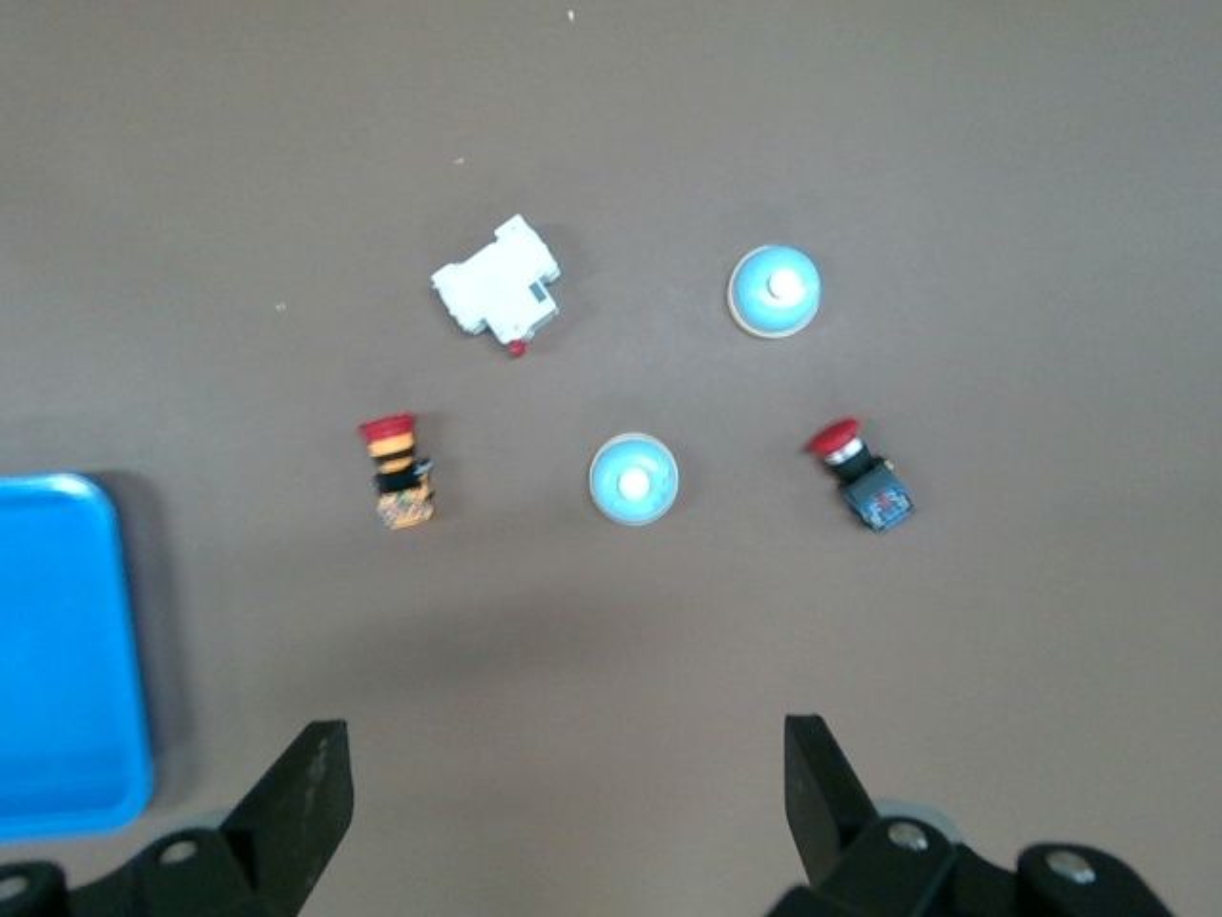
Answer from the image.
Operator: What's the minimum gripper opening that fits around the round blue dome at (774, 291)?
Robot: 6.2 cm.
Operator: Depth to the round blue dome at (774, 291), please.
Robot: 49.8 cm.
